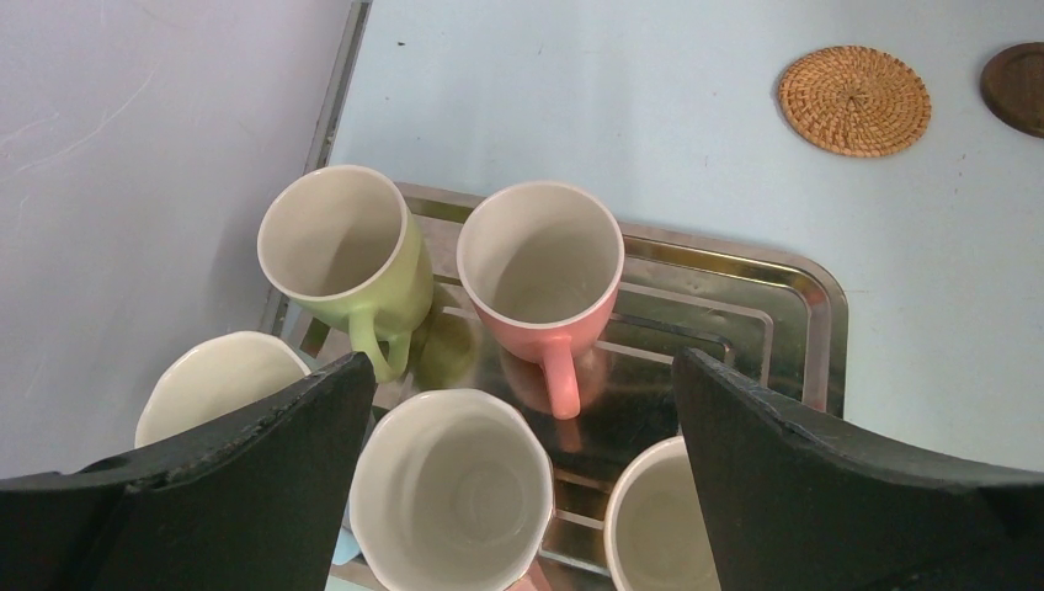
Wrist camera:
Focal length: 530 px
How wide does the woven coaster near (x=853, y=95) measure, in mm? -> About 109 mm across.
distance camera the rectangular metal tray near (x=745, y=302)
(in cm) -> 34.5 cm.
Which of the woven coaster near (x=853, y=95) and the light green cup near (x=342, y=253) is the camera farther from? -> Farther: the woven coaster
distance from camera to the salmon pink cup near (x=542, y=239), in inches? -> The depth is 12.1 in.
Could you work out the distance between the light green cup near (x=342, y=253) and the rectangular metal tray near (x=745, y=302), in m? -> approx 0.261 m
